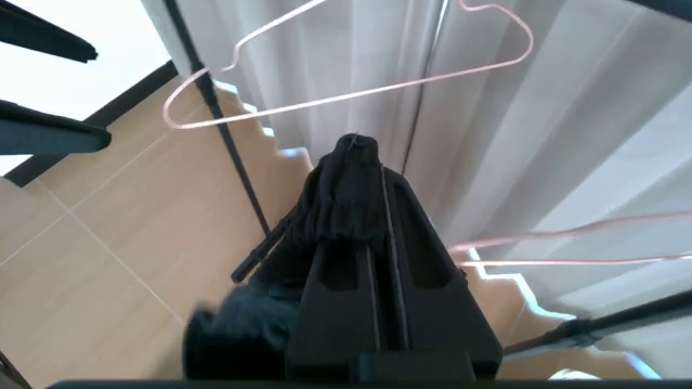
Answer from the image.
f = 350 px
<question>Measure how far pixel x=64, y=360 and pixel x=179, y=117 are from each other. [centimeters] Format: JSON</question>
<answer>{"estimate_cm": 109}</answer>
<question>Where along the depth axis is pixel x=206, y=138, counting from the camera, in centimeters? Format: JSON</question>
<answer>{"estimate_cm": 165}</answer>
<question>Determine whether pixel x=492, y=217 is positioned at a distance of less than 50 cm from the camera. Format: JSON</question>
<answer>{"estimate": false}</answer>
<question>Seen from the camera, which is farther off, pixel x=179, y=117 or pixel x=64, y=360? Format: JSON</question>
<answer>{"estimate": "pixel x=179, y=117"}</answer>
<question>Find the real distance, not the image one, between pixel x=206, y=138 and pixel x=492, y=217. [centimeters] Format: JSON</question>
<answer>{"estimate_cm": 129}</answer>
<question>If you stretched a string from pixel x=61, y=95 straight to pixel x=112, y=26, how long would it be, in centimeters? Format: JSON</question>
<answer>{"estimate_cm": 37}</answer>
